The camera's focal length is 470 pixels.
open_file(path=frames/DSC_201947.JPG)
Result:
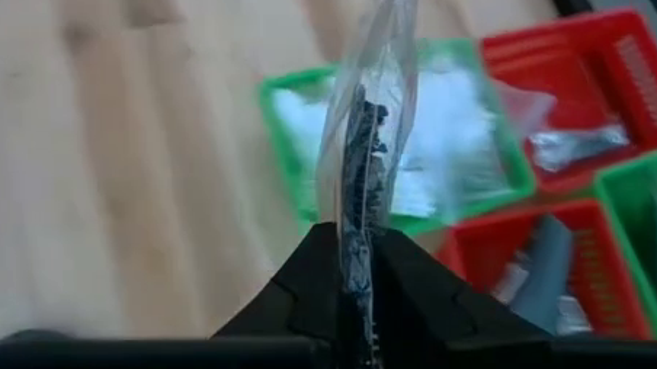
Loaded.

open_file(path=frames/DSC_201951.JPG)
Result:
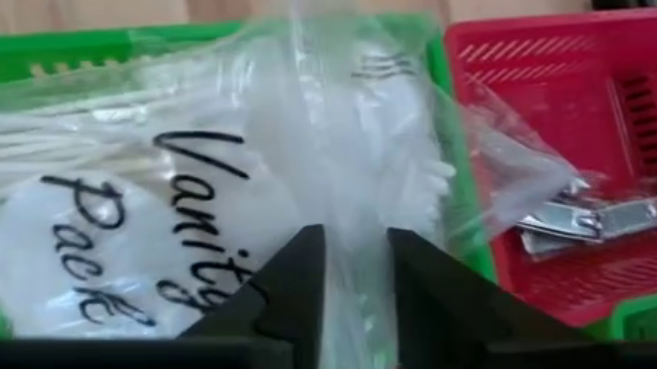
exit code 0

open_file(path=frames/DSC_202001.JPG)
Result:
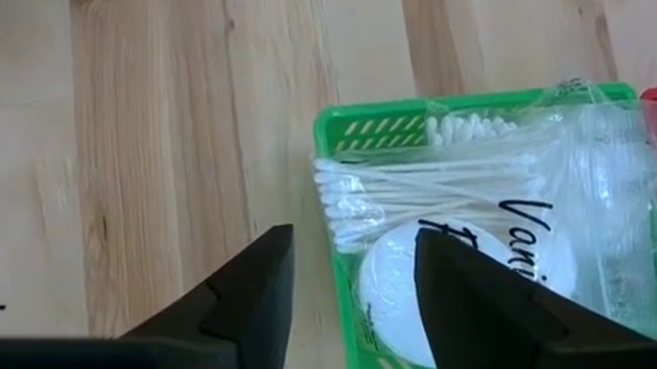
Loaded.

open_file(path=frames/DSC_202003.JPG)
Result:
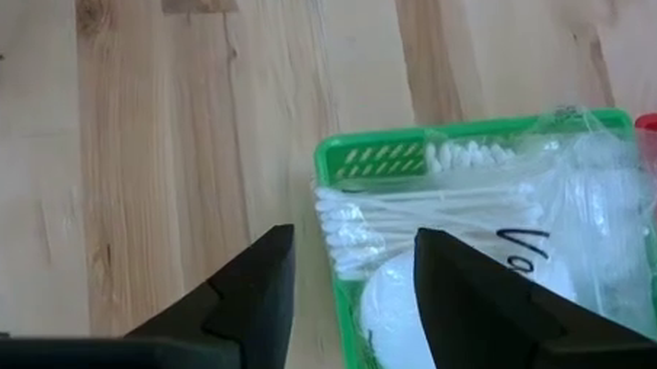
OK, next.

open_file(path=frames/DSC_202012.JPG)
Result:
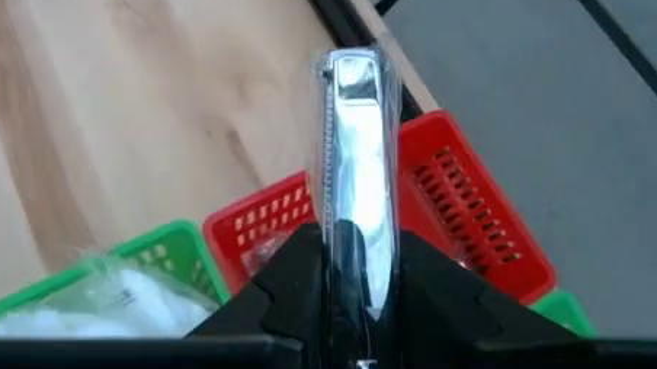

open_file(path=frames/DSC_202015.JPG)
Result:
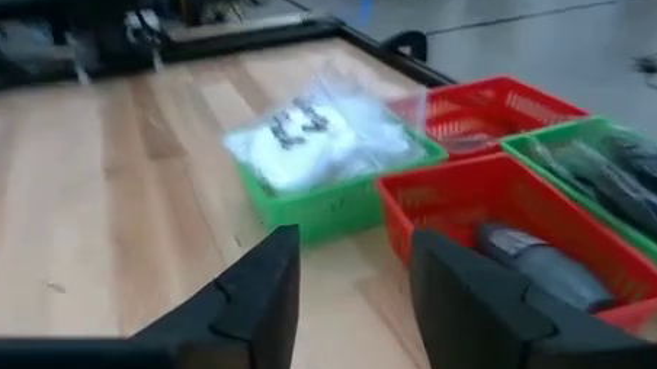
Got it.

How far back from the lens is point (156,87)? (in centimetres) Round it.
64
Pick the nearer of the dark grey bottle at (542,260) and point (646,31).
dark grey bottle at (542,260)
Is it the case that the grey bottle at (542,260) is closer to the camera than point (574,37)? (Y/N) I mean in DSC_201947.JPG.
Y
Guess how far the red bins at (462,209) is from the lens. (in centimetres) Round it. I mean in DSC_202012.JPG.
29
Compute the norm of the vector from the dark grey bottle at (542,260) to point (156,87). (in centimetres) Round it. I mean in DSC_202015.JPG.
54
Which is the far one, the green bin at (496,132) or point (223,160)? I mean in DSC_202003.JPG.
point (223,160)
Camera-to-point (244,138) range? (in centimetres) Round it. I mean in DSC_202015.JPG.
36
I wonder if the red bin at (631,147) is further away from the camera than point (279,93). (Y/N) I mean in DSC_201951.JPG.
Y
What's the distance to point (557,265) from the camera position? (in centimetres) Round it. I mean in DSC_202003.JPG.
17
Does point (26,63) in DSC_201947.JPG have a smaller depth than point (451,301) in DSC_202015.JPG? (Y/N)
N
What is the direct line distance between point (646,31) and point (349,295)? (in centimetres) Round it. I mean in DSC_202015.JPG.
447
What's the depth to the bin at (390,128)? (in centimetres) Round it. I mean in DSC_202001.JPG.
20
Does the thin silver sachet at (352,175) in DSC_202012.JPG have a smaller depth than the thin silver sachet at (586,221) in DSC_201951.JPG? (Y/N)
Y
